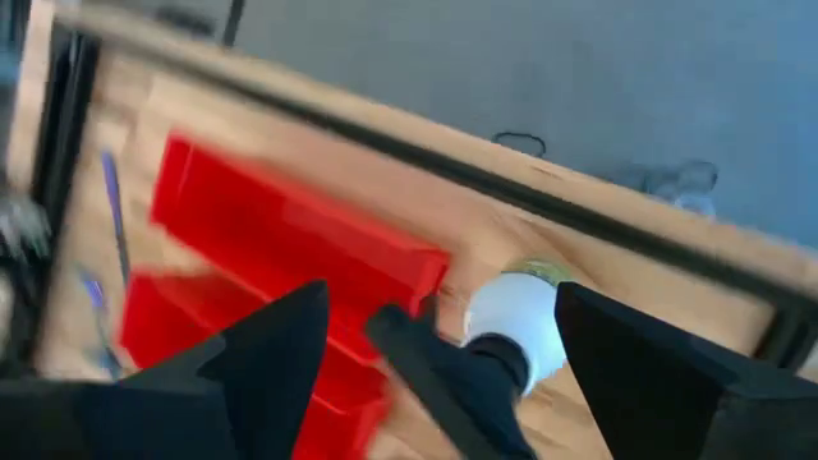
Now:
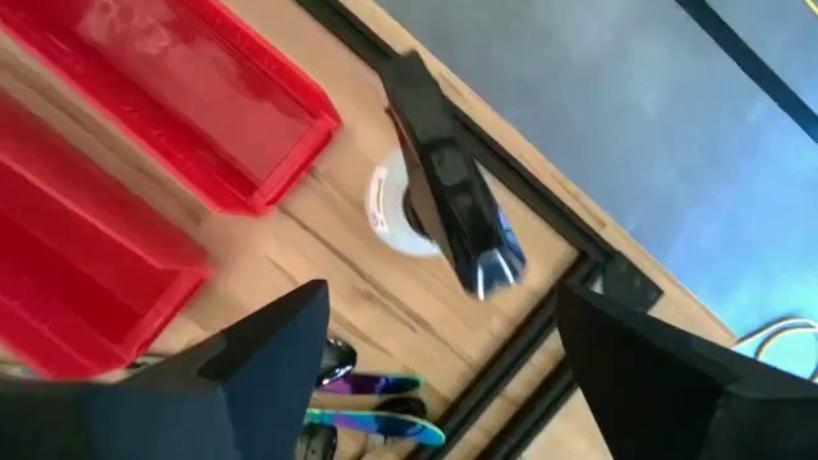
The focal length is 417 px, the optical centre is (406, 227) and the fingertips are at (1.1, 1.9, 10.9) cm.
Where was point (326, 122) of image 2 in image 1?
[435, 261]
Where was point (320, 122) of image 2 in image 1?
[429, 263]
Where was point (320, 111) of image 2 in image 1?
[425, 257]
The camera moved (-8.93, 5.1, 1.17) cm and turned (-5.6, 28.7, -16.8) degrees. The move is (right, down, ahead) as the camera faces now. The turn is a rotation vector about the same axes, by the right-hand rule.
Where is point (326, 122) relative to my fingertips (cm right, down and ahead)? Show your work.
Match in image 1: (435, 261)
Lens distortion: small
With the camera's turn undone = (435, 261) rotated by (5.6, -28.7, 16.8) degrees = (211, 196)
Parallax in x = 211 - 326 = -115 px
Pixels from centre = 211 - 406 = -195 px
Depth = (focal length * move right - pixels from centre * move ahead) / parallax = (417 * (-8.93) - (-195) * 1.17) / (-115) = (-3723.81 - (-228.15)) / (-115) = -3495.66 / (-115) = 30.4 cm
Right of the camera = (x - centre x) * depth / focal length = (326 - 406) * 30.4 / 417 = -5.8 cm
Down from the camera = (y - centre y) * depth / focal length = (122 - 227) * 30.4 / 417 = -7.7 cm
From the fingertips = (right, down, depth) - fingertips = (-5.8, -7.7, 30.4) - (1.1, 1.9, 10.9) = (-6.9, -9.6, 19.5) cm
If I closed now, would that point be between the fingertips? no
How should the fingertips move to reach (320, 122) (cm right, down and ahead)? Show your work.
Match in image 1: (429, 263)
Lens distortion: small
With the camera's turn undone = (429, 263) rotated by (5.6, -28.7, 16.8) degrees = (203, 196)
Parallax in x = 203 - 320 = -117 px
Pixels from centre = 203 - 406 = -203 px
Depth = (focal length * move right - pixels from centre * move ahead) / parallax = (417 * (-8.93) - (-203) * 1.17) / (-117) = (-3723.81 - (-237.51)) / (-117) = -3486.3 / (-117) = 29.8 cm
Right of the camera = (x - centre x) * depth / focal length = (320 - 406) * 29.8 / 417 = -6.1 cm
Down from the camera = (y - centre y) * depth / focal length = (122 - 227) * 29.8 / 417 = -7.5 cm
From the fingertips = (right, down, depth) - fingertips = (-6.1, -7.5, 29.8) - (1.1, 1.9, 10.9) = (-7.2, -9.4, 18.9) cm
If I closed now, would that point be between the fingertips? no
